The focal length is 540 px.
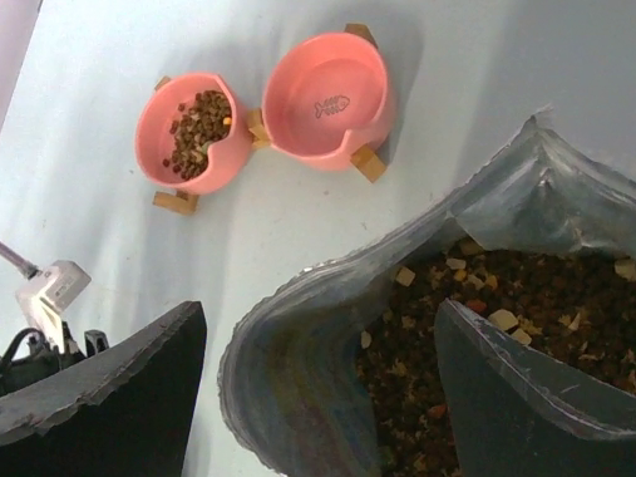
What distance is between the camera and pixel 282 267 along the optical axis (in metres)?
0.545

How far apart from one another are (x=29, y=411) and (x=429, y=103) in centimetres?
49.7

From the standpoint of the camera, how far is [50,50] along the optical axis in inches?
30.12

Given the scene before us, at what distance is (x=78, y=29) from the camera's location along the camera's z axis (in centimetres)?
75.2

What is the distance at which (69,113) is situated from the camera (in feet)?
2.363

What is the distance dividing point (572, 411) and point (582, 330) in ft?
0.812

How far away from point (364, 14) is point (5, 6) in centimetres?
57.2

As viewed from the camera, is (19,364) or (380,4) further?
(380,4)

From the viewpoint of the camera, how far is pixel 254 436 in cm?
19.9

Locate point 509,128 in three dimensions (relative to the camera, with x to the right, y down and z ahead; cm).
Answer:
(17.3, -9.9, 48.5)

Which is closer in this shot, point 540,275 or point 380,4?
point 540,275

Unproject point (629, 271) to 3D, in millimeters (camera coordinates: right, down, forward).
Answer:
(173, 18, 296)

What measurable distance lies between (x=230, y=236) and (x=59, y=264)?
175 mm

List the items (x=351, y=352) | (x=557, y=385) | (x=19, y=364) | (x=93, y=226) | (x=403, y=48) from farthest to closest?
1. (x=93, y=226)
2. (x=403, y=48)
3. (x=19, y=364)
4. (x=351, y=352)
5. (x=557, y=385)

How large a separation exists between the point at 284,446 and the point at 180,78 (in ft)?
1.537

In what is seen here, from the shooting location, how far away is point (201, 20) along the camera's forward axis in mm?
663

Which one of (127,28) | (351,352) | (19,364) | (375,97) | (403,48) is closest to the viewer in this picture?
(351,352)

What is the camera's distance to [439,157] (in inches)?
19.90

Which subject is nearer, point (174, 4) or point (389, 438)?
point (389, 438)

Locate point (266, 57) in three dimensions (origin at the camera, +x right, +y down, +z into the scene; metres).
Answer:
(-0.058, -0.204, 0.611)

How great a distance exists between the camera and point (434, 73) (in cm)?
52.6

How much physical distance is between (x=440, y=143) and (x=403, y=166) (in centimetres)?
4.1

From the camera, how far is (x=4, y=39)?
2.653 feet
